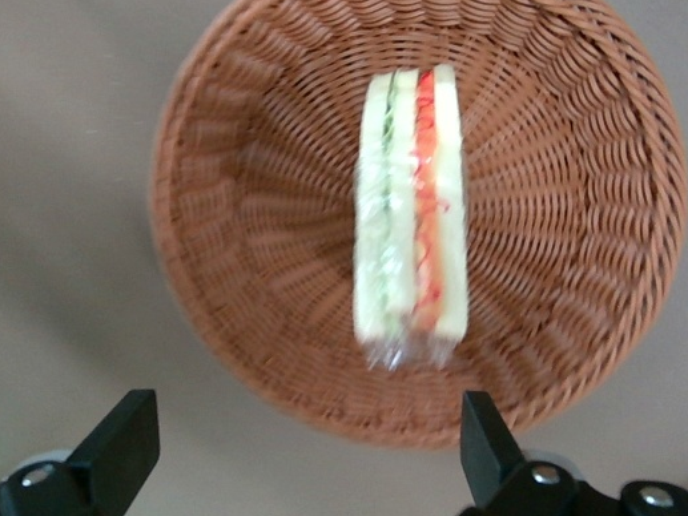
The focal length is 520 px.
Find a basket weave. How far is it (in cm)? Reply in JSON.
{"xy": [575, 146], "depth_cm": 30.5}
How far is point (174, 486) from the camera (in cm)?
43.2
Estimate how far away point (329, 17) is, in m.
0.29
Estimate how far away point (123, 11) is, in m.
0.33
